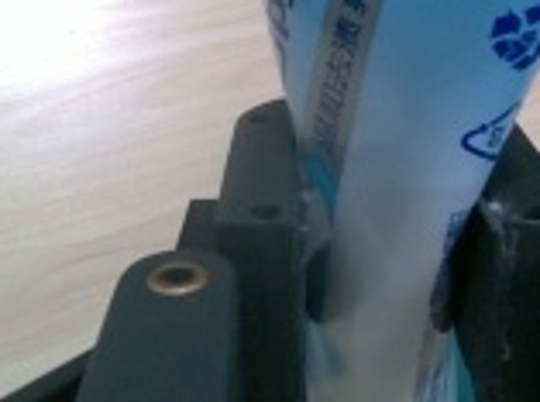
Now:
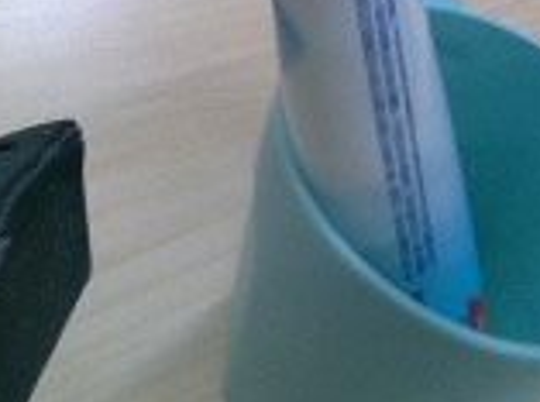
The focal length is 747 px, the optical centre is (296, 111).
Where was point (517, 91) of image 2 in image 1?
hidden
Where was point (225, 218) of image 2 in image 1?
hidden
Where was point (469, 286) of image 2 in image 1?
out of view
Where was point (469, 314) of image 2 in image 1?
out of view
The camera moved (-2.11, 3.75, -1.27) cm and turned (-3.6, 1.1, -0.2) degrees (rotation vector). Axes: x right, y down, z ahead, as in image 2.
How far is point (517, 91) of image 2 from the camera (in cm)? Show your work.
Match in image 1: hidden, so can't triangulate
Depth by eye ≈ 18.3 cm
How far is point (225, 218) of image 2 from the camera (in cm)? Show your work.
Match in image 1: hidden, so can't triangulate
Depth by eye ≈ 24.1 cm
